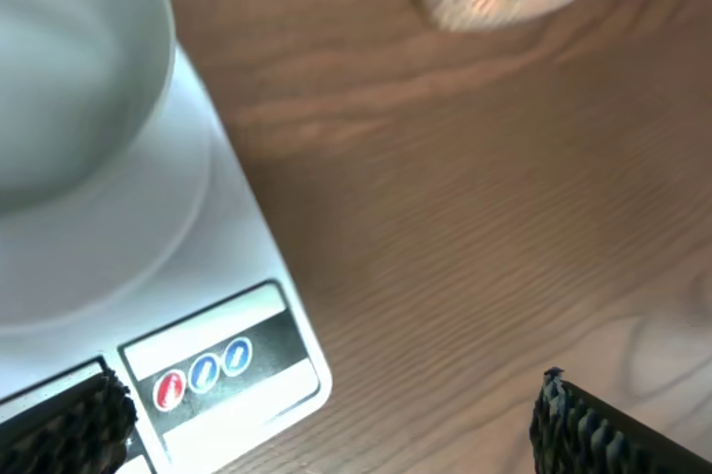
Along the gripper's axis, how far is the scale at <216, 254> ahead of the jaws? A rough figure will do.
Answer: 0.09 m forward.
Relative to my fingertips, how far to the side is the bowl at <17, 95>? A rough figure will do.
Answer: About 0.11 m left, I think.
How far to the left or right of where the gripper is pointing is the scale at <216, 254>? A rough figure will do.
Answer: For the scale at <216, 254>: 0.05 m left.
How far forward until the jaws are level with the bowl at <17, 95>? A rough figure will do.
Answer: Close to 0.09 m.
